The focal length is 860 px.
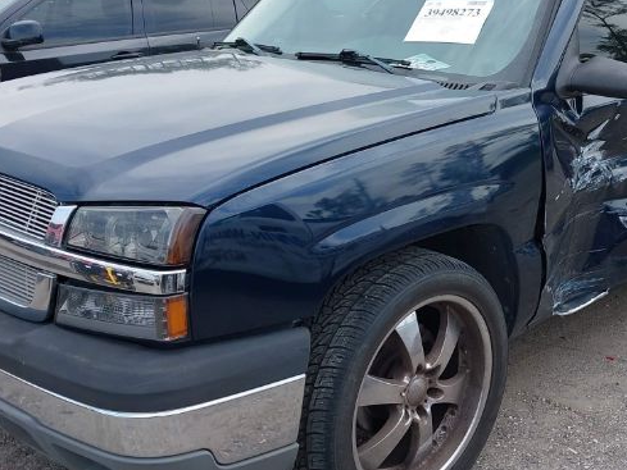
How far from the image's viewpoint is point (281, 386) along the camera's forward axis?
7.30ft

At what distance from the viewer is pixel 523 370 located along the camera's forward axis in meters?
3.77

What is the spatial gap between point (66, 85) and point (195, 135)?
0.90 metres

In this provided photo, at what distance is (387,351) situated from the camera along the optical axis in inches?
104

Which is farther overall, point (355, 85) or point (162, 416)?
point (355, 85)

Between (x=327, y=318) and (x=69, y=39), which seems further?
(x=69, y=39)

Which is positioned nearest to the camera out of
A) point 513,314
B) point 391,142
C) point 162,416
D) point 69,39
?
point 162,416

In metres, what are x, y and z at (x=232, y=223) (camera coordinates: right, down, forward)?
(-0.20, -0.03, 2.15)

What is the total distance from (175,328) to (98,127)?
73cm

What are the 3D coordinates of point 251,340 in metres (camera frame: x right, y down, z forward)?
(-0.15, 0.27, 2.22)

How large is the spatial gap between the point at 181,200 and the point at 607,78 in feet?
5.02

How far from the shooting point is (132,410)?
2084 mm

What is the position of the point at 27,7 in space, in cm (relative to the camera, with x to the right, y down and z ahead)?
(-218, -175, 663)

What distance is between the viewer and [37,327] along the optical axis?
2310 millimetres

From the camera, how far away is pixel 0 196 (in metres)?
2.44

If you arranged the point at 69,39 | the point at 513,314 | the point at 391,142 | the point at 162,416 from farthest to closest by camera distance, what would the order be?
the point at 69,39 → the point at 513,314 → the point at 391,142 → the point at 162,416

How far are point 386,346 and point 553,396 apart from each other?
125cm

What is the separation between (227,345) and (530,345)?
2225 millimetres

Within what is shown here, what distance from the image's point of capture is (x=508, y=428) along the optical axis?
330 cm

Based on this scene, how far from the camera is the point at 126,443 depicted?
2.12 metres

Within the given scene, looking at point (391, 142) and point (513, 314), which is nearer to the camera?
point (391, 142)

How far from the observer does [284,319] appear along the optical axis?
7.37ft

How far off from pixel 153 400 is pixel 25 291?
1.80ft
